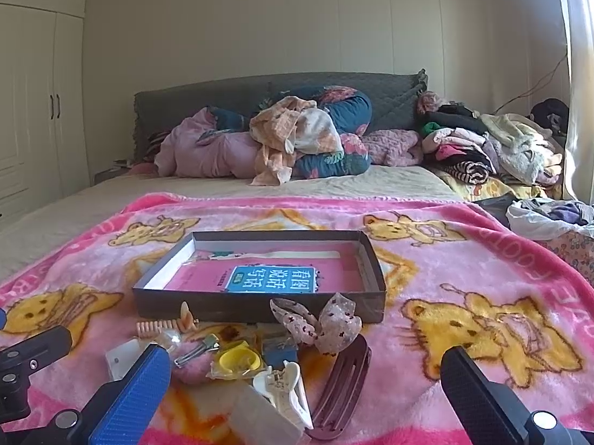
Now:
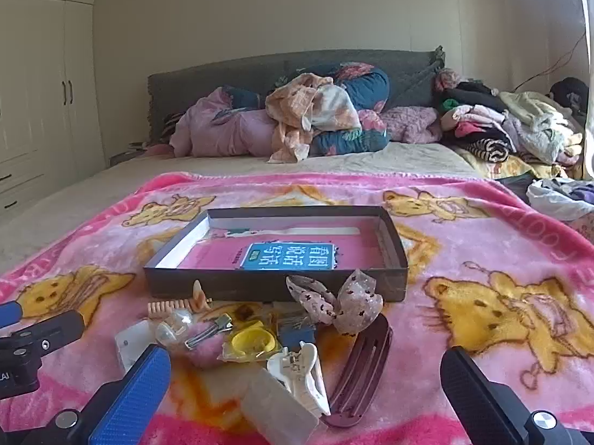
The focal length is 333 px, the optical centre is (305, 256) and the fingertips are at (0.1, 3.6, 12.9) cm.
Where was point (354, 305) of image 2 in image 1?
[335, 327]
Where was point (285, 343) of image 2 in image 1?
[269, 362]
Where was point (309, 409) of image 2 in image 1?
[293, 423]
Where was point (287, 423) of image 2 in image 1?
[272, 436]
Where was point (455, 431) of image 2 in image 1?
[431, 442]
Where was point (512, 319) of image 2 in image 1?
[486, 338]
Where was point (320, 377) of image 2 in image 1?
[303, 394]
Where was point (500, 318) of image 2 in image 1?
[475, 337]
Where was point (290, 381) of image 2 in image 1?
[274, 397]
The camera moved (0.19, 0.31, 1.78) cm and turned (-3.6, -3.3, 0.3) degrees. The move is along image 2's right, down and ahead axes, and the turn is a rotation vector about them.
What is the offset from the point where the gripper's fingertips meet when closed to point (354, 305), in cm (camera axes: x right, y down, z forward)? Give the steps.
In image 1: (335, 327)
Lens distortion: small
Without the rotation = (335, 327) rotated by (3.6, 3.3, -0.3) degrees = (354, 306)
Shift in y = 306 - 305 = 1 px, too small to triangulate
Depth by eye ≈ 28.0 cm
Right of the camera = (x - centre x) * depth / focal length = (354 - 305) * 28.0 / 333 = 4.1 cm
Down from the camera = (y - centre y) * depth / focal length = (305 - 256) * 28.0 / 333 = 4.1 cm
Offset = (right, down, depth) - fingertips = (4.1, 4.1, 28.0) - (0.1, 3.6, 12.9) = (4.0, 0.5, 15.1) cm
Would the fingertips close on that exact spot? no
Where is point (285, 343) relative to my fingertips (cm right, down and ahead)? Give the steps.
In image 1: (269, 362)
Lens distortion: small
Without the rotation = (269, 362) rotated by (3.6, 3.3, -0.3) degrees = (289, 339)
Shift in x = 289 - 285 = 4 px, too small to triangulate
Depth by eye ≈ 26.7 cm
Right of the camera ≈ -1.7 cm
Down from the camera ≈ 7.2 cm
Offset = (right, down, depth) - fingertips = (-1.7, 7.2, 26.7) - (0.1, 3.6, 12.9) = (-1.8, 3.6, 13.8) cm
Would the fingertips close on that exact spot? no
